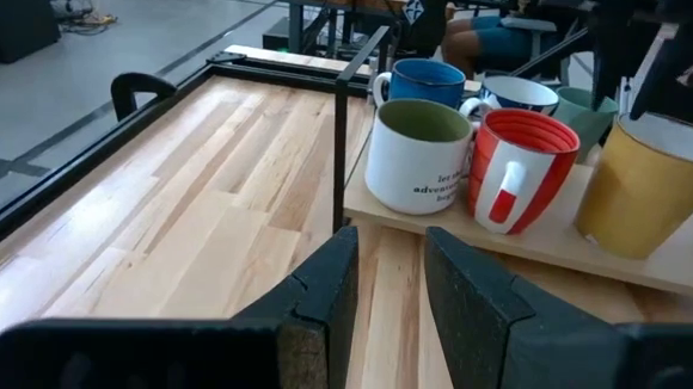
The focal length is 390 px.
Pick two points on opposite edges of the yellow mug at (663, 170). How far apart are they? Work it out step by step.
True size ≈ 13.5 cm
Edges: (626, 256), (685, 123)
Size in the image = sqrt((685 - 626)^2 + (256 - 123)^2) = 145 px
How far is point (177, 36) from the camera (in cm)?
347.2
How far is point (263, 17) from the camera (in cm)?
419.4
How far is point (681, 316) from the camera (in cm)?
38.4
